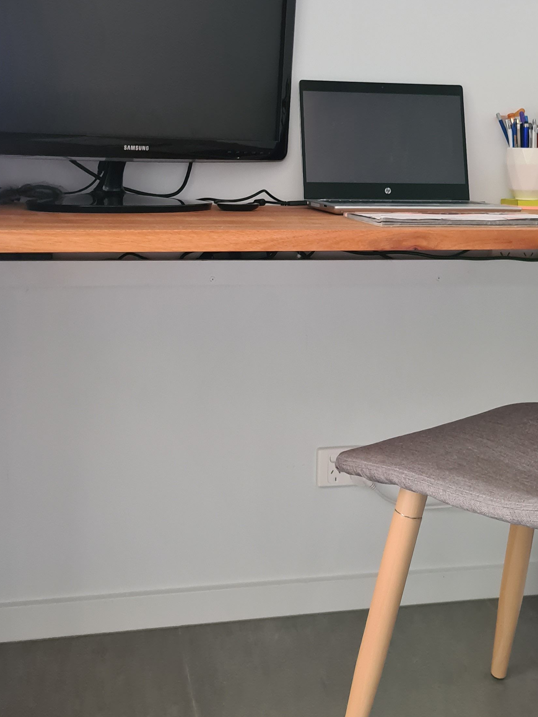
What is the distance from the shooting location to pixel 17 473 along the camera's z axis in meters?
1.75

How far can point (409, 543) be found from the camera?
1.29 m

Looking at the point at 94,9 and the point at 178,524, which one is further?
the point at 178,524

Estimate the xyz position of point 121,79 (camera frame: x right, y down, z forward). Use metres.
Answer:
(-0.22, -0.42, 1.47)

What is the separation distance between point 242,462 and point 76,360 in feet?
1.14

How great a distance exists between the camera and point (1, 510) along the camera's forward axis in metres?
1.76

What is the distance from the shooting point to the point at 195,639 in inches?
70.6

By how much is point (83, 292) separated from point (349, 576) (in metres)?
0.73

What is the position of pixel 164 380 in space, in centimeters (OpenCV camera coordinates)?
(-18, 4, 176)

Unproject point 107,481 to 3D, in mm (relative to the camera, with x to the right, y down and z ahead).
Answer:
(-282, 214, 1782)

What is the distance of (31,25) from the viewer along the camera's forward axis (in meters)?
1.39

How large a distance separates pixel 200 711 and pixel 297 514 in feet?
1.34

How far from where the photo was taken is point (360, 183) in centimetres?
170

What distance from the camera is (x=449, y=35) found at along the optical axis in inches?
68.4

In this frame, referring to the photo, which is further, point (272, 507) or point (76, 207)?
point (272, 507)

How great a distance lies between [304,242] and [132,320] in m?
0.61

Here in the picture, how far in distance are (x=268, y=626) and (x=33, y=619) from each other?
41 cm

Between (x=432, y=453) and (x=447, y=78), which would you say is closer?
(x=432, y=453)

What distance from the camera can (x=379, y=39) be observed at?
172 cm

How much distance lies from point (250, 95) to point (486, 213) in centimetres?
45

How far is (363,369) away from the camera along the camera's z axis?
1.82 meters
